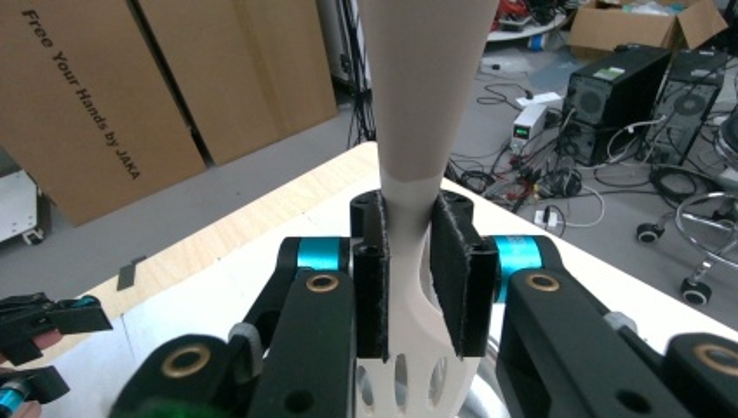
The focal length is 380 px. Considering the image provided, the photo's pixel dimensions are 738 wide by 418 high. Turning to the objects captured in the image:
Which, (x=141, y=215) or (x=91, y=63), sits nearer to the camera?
(x=91, y=63)

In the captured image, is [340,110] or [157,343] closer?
[157,343]

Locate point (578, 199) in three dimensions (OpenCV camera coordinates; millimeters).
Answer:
(798, -33, 1435)

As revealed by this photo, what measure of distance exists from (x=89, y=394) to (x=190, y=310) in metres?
0.116

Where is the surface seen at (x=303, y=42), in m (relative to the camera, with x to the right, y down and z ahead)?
(-0.334, -0.842, 1.919)

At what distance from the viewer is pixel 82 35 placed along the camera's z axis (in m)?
1.421

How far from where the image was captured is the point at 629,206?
137.0 centimetres

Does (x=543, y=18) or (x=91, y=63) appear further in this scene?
(x=543, y=18)

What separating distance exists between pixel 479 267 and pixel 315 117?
86.56 inches

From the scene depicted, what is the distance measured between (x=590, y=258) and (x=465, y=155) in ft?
4.584

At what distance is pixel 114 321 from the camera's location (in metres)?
0.441

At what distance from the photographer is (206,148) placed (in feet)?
6.672

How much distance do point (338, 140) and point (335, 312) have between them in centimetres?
202.9

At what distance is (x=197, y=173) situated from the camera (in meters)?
1.939

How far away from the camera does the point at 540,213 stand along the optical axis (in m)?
1.405

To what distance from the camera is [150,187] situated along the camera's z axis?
1.833 m

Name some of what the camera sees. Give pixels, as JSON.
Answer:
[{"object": "turner", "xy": [409, 175]}]

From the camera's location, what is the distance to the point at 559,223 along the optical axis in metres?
1.352
